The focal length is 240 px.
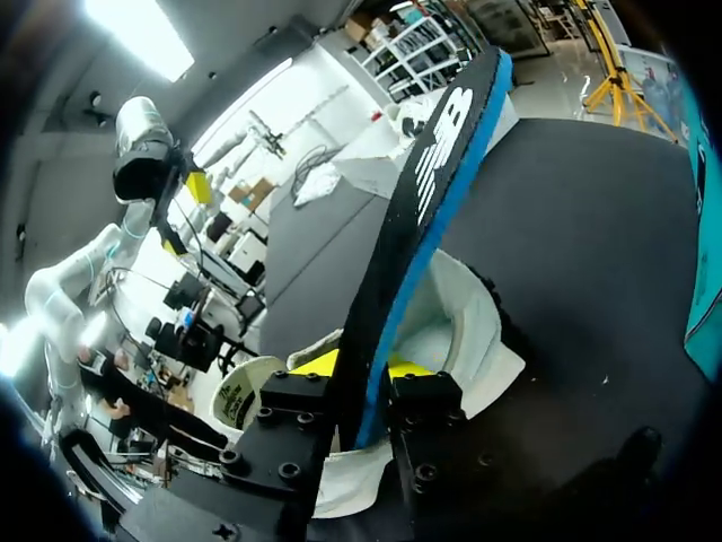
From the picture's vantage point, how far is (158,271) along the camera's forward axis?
346.6cm

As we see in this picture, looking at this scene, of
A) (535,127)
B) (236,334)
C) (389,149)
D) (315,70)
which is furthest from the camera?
(315,70)

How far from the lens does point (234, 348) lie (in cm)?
222.7

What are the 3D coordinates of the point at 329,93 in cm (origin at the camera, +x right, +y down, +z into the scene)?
(-65.8, -346.2, 384.1)

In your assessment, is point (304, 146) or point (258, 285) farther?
point (304, 146)

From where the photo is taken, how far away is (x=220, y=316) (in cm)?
218.3

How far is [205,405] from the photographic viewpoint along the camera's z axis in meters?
2.19

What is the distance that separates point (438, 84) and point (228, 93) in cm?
385.1

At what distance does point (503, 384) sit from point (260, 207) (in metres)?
4.59

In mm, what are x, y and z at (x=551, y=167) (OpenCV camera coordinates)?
(244, -128, 219)

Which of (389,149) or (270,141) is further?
(270,141)

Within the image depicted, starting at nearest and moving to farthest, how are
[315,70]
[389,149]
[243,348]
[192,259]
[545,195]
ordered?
[545,195], [389,149], [192,259], [243,348], [315,70]

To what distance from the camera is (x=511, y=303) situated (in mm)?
178

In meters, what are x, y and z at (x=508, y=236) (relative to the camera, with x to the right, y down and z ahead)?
(0.155, -0.032, 0.220)

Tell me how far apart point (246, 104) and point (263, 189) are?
1838 mm

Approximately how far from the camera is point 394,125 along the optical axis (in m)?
0.53

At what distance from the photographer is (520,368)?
133mm

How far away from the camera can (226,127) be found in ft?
11.32

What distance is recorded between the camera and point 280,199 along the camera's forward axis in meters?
1.64

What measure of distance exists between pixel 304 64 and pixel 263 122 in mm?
3758

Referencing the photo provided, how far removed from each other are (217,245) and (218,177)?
2.43 m

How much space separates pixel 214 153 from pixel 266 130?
368mm
